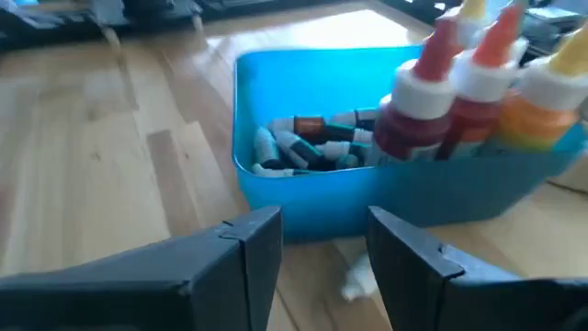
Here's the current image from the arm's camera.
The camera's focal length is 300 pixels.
So if I just push forward from here, do I pass within 1 centimeter of the blue tray at (303, 207)?
A: No
B: Yes
A
Robot self-check: advance 2.2 centimeters in gripper direction; still short of the blue tray at (303, 207)?
A: Yes
B: No
A
